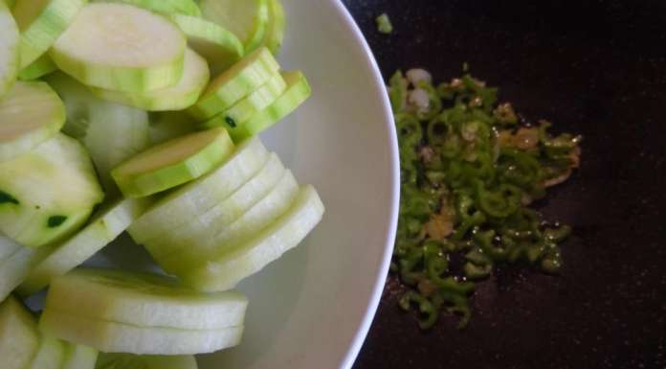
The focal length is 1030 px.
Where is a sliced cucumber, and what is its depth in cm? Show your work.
Pixel: (137, 335)
Edges: (39, 326), (236, 343)
Span in pixels = √((236 − 39)² + (343 − 326)²) = 198 px
True span ≈ 5.3 cm
Depth = focal length × true span / span in pixels = 1030 × 5.3 / 198 = 27.6 cm
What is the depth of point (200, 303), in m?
0.280
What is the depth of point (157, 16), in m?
0.290
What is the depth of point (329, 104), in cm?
32.9
